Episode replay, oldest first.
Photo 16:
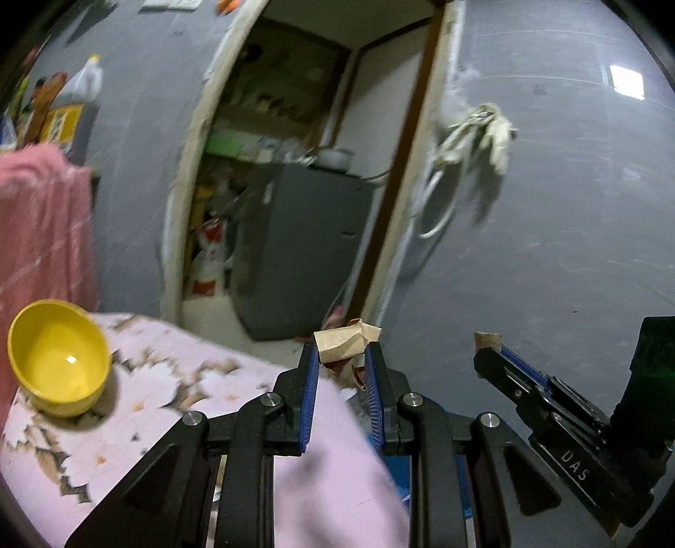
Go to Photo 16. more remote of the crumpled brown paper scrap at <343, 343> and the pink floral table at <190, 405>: the pink floral table
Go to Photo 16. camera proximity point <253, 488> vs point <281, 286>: point <253, 488>
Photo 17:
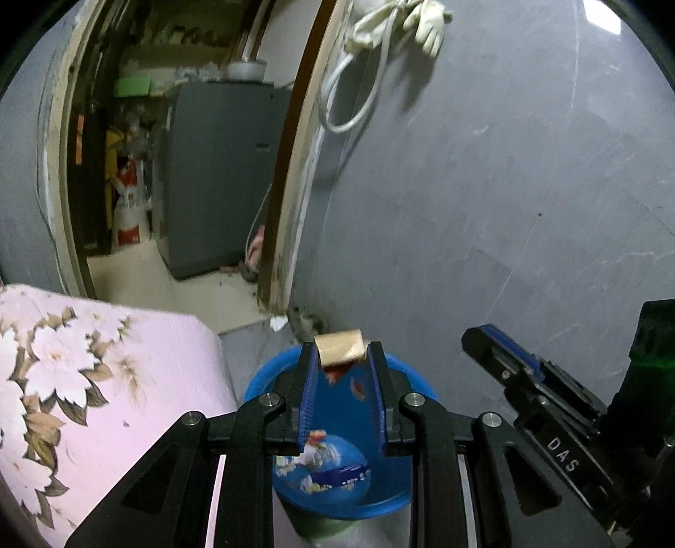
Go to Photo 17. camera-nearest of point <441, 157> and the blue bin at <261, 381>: the blue bin at <261, 381>
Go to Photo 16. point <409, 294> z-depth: 0.99 m
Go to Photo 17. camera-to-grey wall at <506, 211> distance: 0.45 m
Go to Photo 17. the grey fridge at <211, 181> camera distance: 0.87 m
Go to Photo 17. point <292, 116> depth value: 0.67 m
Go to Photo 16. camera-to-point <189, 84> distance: 0.39 m
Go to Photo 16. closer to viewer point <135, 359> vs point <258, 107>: point <135, 359>
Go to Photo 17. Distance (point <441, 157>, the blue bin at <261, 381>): 0.59 m
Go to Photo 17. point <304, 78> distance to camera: 0.60 m
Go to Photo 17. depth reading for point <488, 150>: 0.44 m
